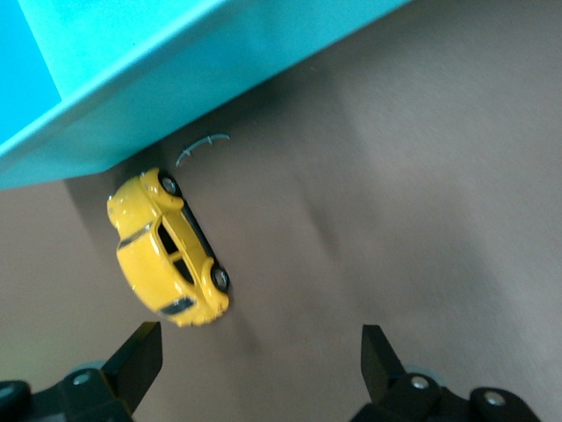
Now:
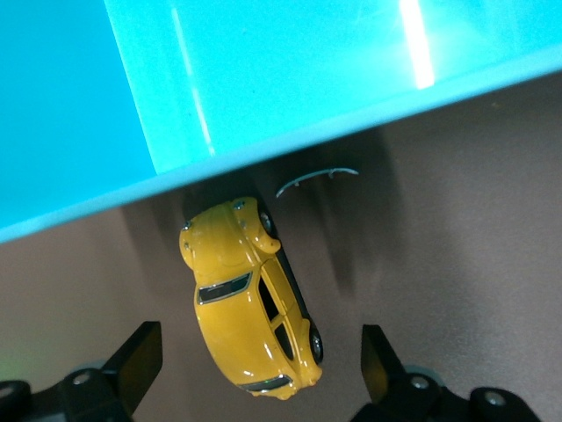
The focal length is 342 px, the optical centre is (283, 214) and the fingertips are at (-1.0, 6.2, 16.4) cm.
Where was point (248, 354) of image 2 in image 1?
[156, 282]
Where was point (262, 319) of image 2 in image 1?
[161, 253]
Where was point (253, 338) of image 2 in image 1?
[157, 269]
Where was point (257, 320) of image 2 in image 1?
[158, 255]
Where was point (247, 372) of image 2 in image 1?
[158, 297]
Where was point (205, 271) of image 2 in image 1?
[123, 227]
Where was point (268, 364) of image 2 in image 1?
[172, 288]
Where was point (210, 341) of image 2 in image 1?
[129, 277]
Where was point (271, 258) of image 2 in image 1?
[173, 211]
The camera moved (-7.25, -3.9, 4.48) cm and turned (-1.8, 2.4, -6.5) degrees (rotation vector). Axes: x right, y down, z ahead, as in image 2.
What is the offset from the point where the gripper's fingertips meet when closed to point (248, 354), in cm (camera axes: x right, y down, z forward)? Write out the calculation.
Same point in image 1: (156, 282)
Lens distortion: small
Corrected for the turn = (156, 282) rotated by (1.8, -2.4, 6.5) degrees = (134, 256)
Disparity in x = 134 - 248 = -114 px
Pixels from centre = 134 - 283 = -149 px
Depth = (focal length · move right - pixels from centre · move ahead) / disparity = (342 · (-7.25) - (-149) · 4.48) / (-114) = (-2479.5 - (-667.52)) / (-114) = -1811.98 / (-114) = 15.9 cm
Right of the camera = (x - centre x) · depth / focal length = (248 - 283) · 15.9 / 342 = -1.6 cm
Down from the camera = (y - centre y) · depth / focal length = (354 - 214) · 15.9 / 342 = 6.5 cm
Offset = (right, down, depth) - fingertips = (-1.6, 6.5, 15.9) - (-1.0, 6.2, 16.4) = (-0.6, 0.3, -0.5) cm
Between the fingers? yes
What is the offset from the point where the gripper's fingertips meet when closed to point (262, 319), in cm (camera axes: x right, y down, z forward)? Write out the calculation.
Same point in image 1: (161, 253)
Lens distortion: small
Corrected for the turn = (161, 253) rotated by (1.8, -2.4, 6.5) degrees = (142, 228)
Disparity in x = 142 - 262 = -120 px
Pixels from centre = 142 - 283 = -141 px
Depth = (focal length · move right - pixels from centre · move ahead) / disparity = (342 · (-7.25) - (-141) · 4.48) / (-120) = (-2479.5 - (-631.68)) / (-120) = -1847.82 / (-120) = 15.4 cm
Right of the camera = (x - centre x) · depth / focal length = (262 - 283) · 15.4 / 342 = -0.9 cm
Down from the camera = (y - centre y) · depth / focal length = (319 - 214) · 15.4 / 342 = 4.7 cm
Offset = (right, down, depth) - fingertips = (-0.9, 4.7, 15.4) - (-1.0, 6.2, 16.4) = (0.1, -1.5, -1.0) cm
Between the fingers? maybe
